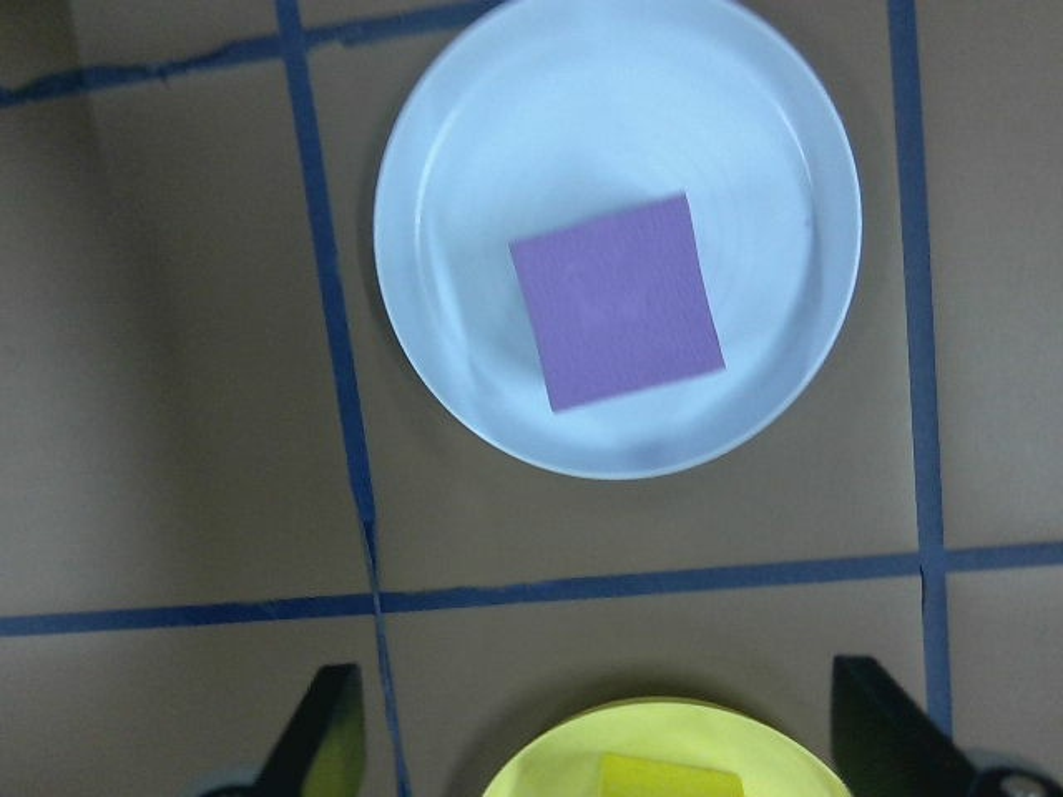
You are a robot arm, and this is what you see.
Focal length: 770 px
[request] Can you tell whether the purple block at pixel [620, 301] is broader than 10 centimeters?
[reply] no
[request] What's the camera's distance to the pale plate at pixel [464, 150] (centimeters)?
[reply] 31.6 centimeters
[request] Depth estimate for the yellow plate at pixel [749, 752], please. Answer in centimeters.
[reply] 34.1 centimeters
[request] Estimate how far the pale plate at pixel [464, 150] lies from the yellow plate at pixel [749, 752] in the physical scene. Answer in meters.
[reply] 0.289 meters
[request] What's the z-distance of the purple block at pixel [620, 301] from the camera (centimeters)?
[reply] 31.4 centimeters
